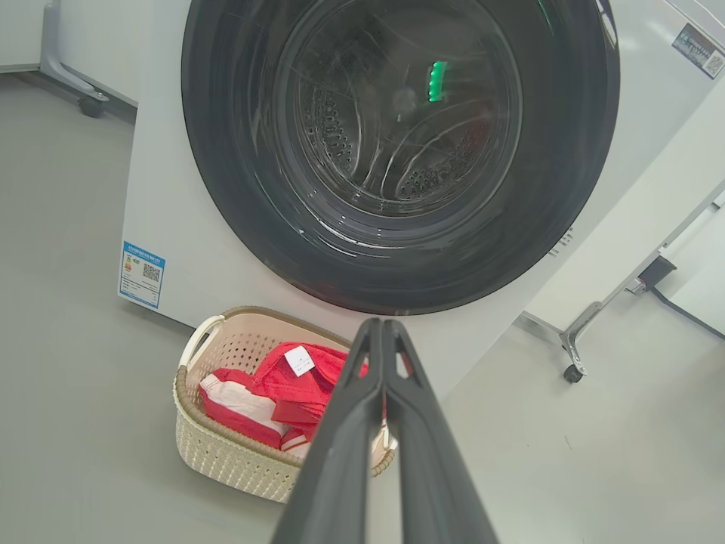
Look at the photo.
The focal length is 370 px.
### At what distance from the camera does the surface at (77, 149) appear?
About 84.9 centimetres from the camera.

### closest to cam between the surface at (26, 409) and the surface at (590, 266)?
The closer one is the surface at (26, 409).

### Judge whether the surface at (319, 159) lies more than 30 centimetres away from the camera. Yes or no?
Yes

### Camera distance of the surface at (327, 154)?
Somewhere near 52.9 centimetres.

